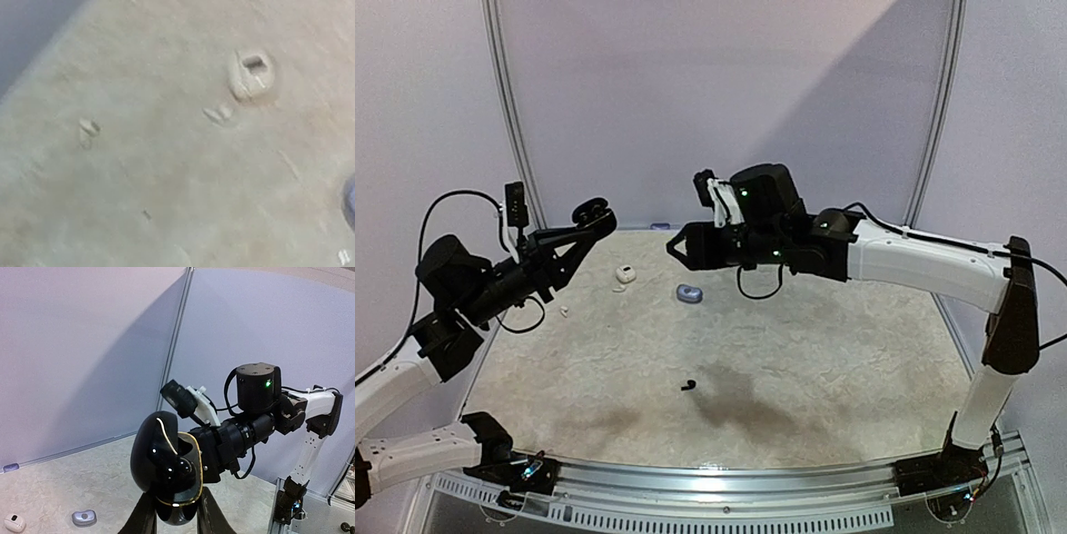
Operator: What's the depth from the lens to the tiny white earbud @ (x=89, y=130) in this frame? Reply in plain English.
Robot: It's roughly 51.0 cm from the lens.
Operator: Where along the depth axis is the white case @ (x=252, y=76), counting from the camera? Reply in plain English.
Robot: Roughly 44.6 cm from the viewpoint.
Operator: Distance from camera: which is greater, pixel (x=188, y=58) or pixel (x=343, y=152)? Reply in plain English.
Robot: Pixel (x=188, y=58) lies farther out.
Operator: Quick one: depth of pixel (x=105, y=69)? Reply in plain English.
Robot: Approximately 55.6 cm.
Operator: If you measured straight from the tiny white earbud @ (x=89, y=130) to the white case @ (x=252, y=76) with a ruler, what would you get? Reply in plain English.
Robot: I get 18.7 cm.
